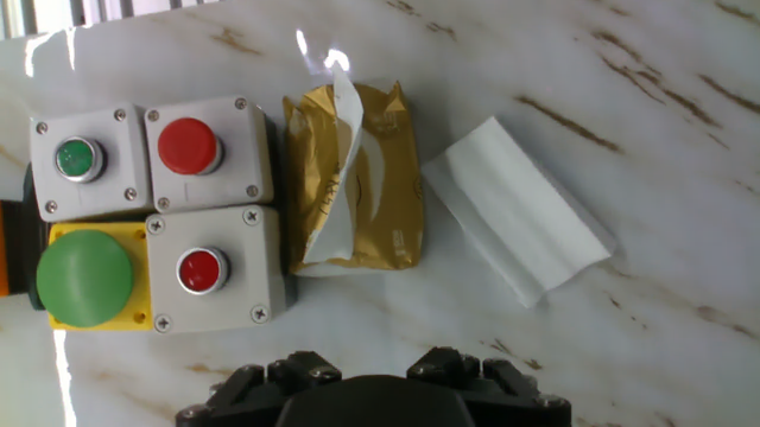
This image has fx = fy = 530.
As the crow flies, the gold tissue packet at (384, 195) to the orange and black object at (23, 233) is 26.9 cm.
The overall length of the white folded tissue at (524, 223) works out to 13.1 cm.
